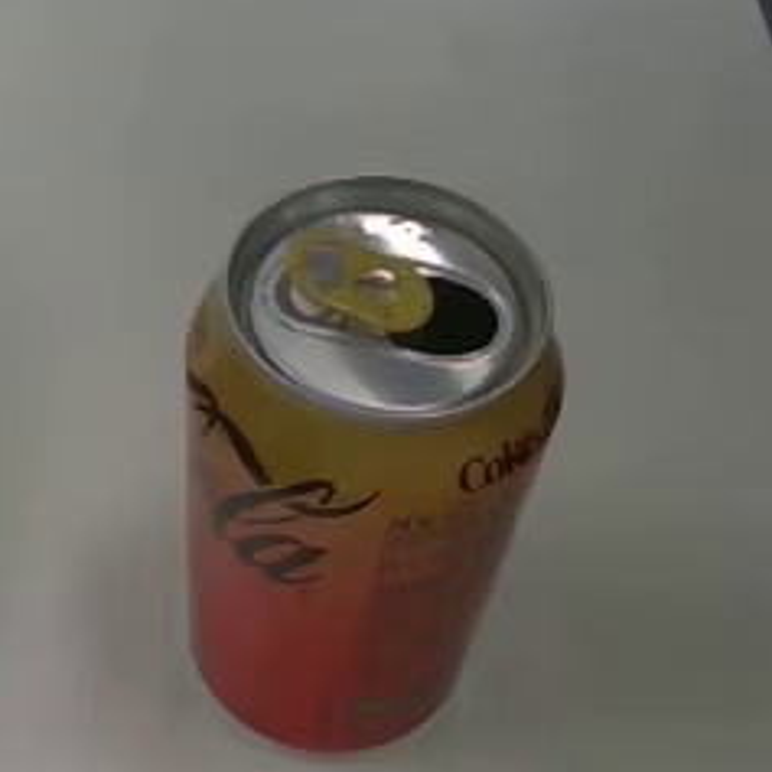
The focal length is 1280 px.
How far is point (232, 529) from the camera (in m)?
0.23
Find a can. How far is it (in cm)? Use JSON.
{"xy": [366, 412], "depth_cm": 20.0}
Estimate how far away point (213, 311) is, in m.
0.21
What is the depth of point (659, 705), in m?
0.30
